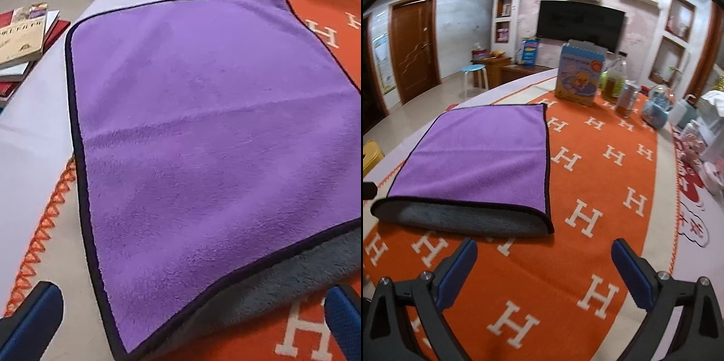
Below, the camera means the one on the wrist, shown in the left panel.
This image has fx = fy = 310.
### How much distance separates the camera from the purple towel at 223,137 (millimeters)? Tell me briefly.
Depth: 240 mm.

### How much more depth does the spot at pixel 261,18 have than the spot at pixel 201,319 (millimeters)? Tell me briefly.
175 mm behind.

### Say the depth of the spot at pixel 16,267. [millimeters] Tell me briefly.
The spot at pixel 16,267 sits about 186 mm away.

### Give me the range from the camera to the spot at pixel 99,172. [millimeters] Tell me briefly.
Depth: 217 mm.

### In this picture, how far from the camera is the spot at pixel 217,3 (millimeters)? Tell me briefly.
The spot at pixel 217,3 sits about 337 mm away.

